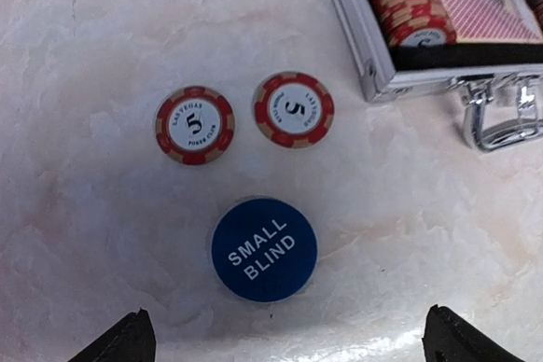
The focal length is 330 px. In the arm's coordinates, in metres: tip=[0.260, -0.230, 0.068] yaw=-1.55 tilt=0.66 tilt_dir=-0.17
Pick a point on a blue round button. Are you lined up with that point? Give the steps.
Blue round button: pixel (265, 248)
Going straight down, the gripper lands at: (271, 300)
Error right in the picture ≈ -0.002 m
Error up in the picture ≈ 0.024 m
Picture right, in the arm's axes = (cos(yaw), sin(yaw)) = (cos(-1.55), sin(-1.55)) = (0.021, -1.000)
Picture up, in the arm's axes = (-sin(yaw), cos(yaw)) = (1.000, 0.021)
Move = error right × picture right + error up × picture up = -0.002 × (0.021, -1.000) + 0.024 × (1.000, 0.021) = (0.024, 0.003) m
Goal = tip + move = (0.260, -0.230) + (0.024, 0.003) = (0.284, -0.227) m
Length of the move = √(0.024² + 0.003²) = 0.024 m
Lined up (within 0.02 m)? 0.024 ≥ 0.02, so no
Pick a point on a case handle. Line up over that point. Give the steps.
Case handle: pixel (523, 129)
Going straight down, the gripper lands at: (271, 300)
Error right in the picture ≈ 0.155 m
Error up in the picture ≈ 0.083 m
Picture right, in the arm's axes = (cos(yaw), sin(yaw)) = (cos(-1.55), sin(-1.55)) = (0.021, -1.000)
Picture up, in the arm's axes = (-sin(yaw), cos(yaw)) = (1.000, 0.021)
Move = error right × picture right + error up × picture up = 0.155 × (0.021, -1.000) + 0.083 × (1.000, 0.021) = (0.086, -0.153) m
Goal = tip + move = (0.260, -0.230) + (0.086, -0.153) = (0.346, -0.383) m
Length of the move = √(0.086² + (-0.153)²) = 0.176 m
Lined up to begin with (within 0.02 m)? 0.176 ≥ 0.02, so no
